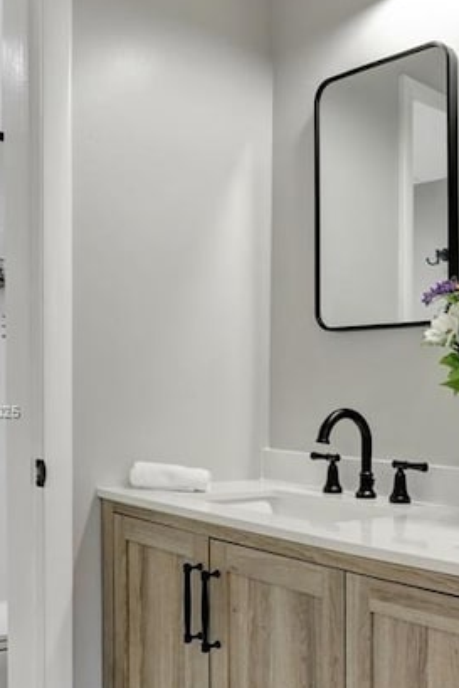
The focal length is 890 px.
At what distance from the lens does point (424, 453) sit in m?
2.06

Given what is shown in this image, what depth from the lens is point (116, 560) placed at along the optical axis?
2.10m

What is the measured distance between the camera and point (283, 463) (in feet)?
8.06

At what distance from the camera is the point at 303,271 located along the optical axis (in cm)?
246

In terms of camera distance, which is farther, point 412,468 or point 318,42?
point 318,42

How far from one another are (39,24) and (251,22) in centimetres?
67

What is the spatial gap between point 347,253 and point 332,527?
867 mm

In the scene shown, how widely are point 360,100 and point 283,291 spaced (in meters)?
0.56

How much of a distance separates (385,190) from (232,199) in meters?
0.47

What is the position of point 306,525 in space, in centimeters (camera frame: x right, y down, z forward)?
(15, 35, 166)

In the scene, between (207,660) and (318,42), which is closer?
(207,660)

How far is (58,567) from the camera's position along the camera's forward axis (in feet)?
6.84

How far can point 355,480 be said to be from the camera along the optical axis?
7.33ft

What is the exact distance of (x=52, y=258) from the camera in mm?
2114

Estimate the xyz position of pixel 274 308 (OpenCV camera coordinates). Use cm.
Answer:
(13, -10, 254)

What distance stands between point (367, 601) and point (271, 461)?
1.08 m

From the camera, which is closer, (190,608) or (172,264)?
(190,608)

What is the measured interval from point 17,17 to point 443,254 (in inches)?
44.1

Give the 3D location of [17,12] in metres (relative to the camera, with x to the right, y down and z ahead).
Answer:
(-0.48, -0.75, 2.18)

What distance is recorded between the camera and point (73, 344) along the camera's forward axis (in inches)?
84.3

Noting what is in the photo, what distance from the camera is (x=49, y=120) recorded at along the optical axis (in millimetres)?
2133
